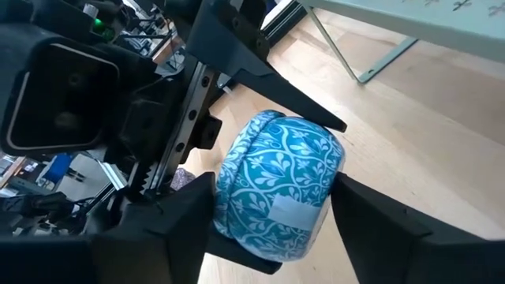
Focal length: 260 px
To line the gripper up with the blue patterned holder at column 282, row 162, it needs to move 0.001 meters right.
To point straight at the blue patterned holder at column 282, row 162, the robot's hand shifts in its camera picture up.
